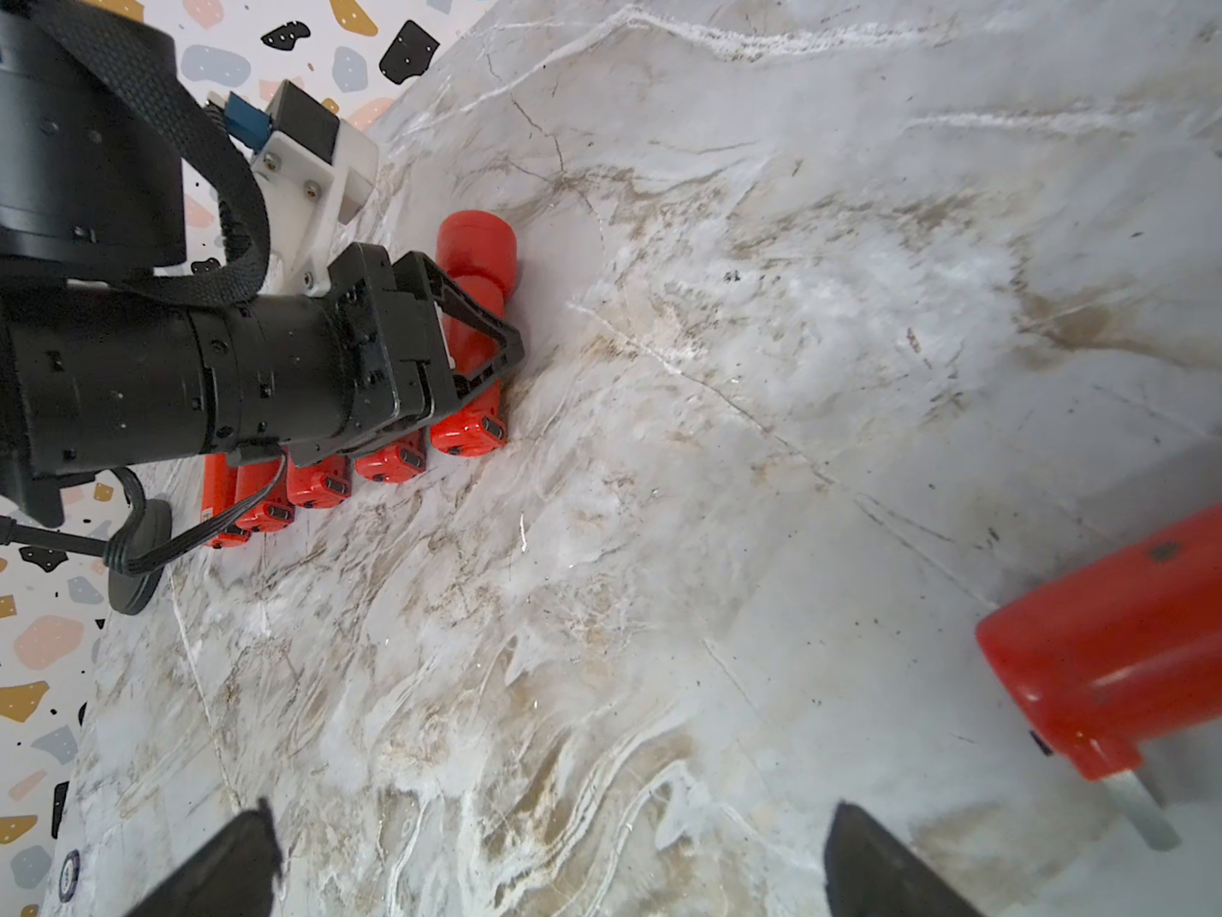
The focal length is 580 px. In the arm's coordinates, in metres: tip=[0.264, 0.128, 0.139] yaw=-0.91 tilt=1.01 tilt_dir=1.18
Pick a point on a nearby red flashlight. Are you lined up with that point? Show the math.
Nearby red flashlight: pixel (1179, 615)
Where the gripper would land if lowered vertically: (791, 798)
Gap right in the image ≈ 0.095 m
Gap up in the image ≈ 0.039 m
Image right, in the arm's axes = (cos(yaw), sin(yaw)) = (cos(-0.91), sin(-0.91)) = (0.614, -0.790)
Image up, in the arm's axes = (-sin(yaw), cos(yaw)) = (0.790, 0.614)
Move = gap right × image right + gap up × image up = 0.095 × (0.614, -0.790) + 0.039 × (0.790, 0.614) = (0.089, -0.051) m
Target = tip + move = (0.264, 0.128) + (0.089, -0.051) = (0.353, 0.077) m
Distance to move = √(0.089² + (-0.051)²) = 0.103 m
Lined up (within 0.02 m)? 0.103 ≥ 0.02, so no
